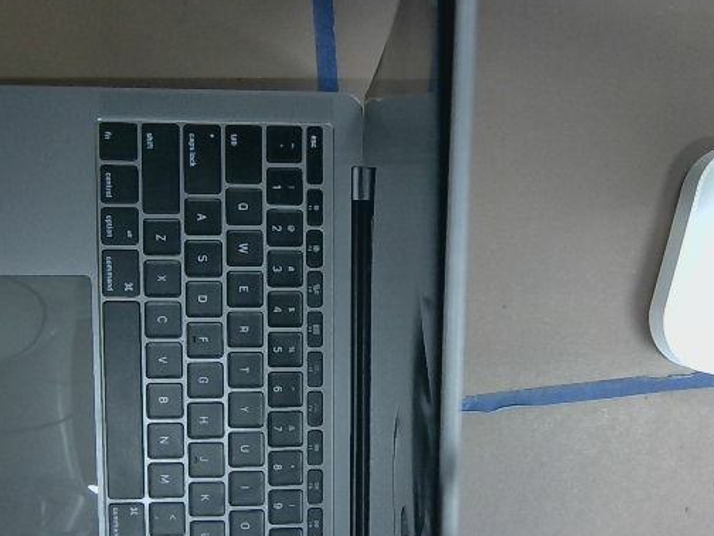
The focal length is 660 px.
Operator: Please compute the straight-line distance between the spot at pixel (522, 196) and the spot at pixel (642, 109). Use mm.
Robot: My estimate is 79 mm.
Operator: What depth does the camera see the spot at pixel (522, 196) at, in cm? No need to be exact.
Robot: 34 cm or so.
